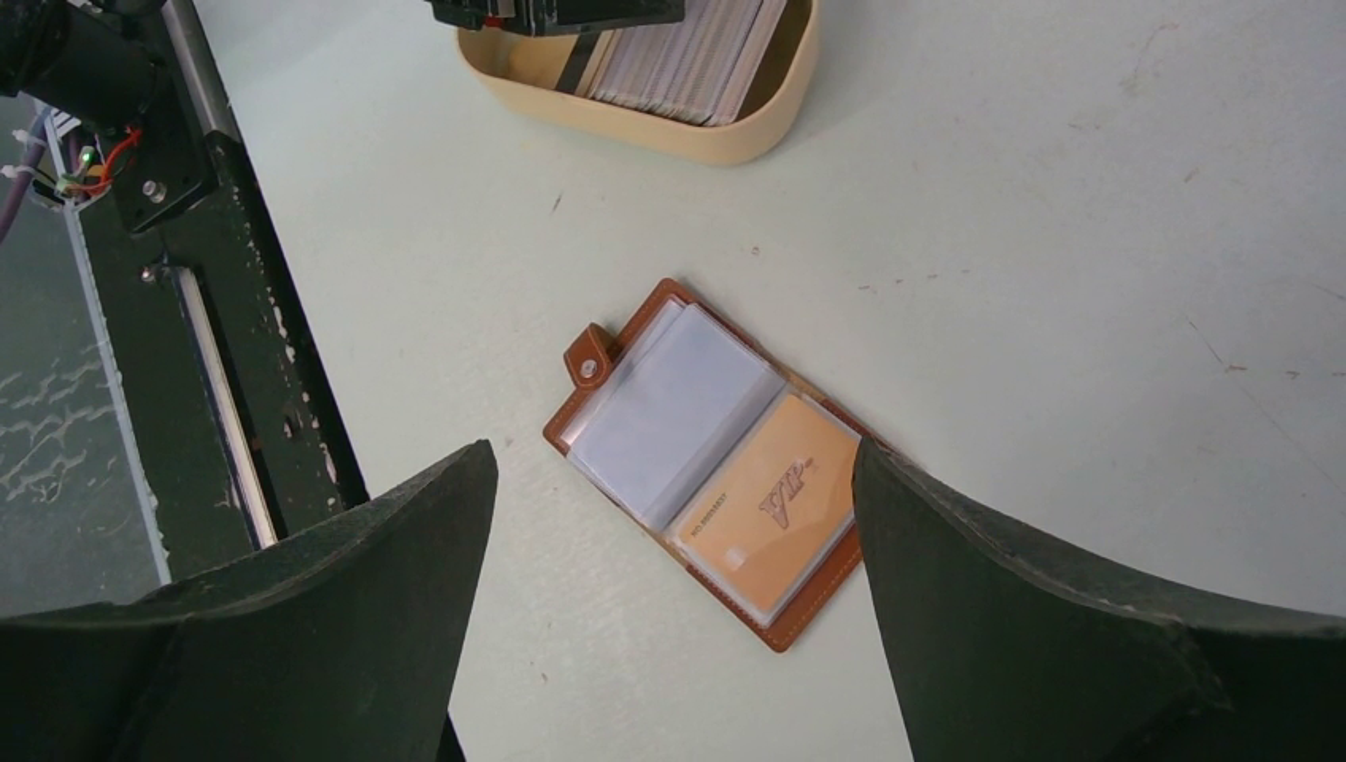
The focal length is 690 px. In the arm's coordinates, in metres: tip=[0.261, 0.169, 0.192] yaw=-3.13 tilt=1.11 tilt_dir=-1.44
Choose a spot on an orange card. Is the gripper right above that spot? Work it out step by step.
Orange card: at (769, 515)
Spot straight below the gripper: (763, 493)
Offset right in the image ≈ 0.002 m
Offset up in the image ≈ -0.010 m
Image right, in the arm's axes = (cos(yaw), sin(yaw)) = (cos(-3.13), sin(-3.13)) = (-1.000, -0.012)
Image up, in the arm's axes = (-sin(yaw), cos(yaw)) = (0.012, -1.000)
Move = offset right × image right + offset up × image up = 0.002 × (-1.000, -0.012) + (-0.010) × (0.012, -1.000) = (-0.002, 0.010) m
Target = tip + move = (0.261, 0.169) + (-0.002, 0.010) = (0.259, 0.179) m
Distance to move = √((-0.002)² + 0.010²) = 0.010 m
Lined up (within 0.02 m)? 0.010 < 0.02, so yes
